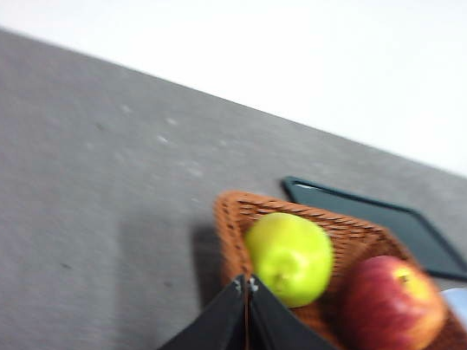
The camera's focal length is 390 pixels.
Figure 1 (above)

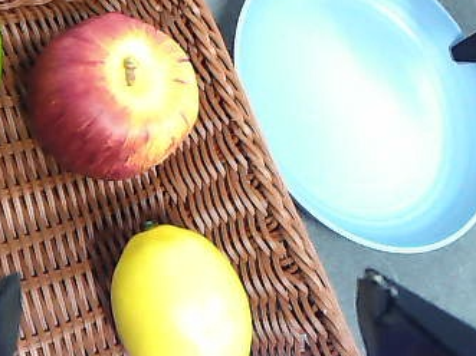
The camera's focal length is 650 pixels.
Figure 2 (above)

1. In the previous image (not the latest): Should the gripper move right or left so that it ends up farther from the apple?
left
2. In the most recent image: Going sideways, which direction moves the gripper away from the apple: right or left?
right
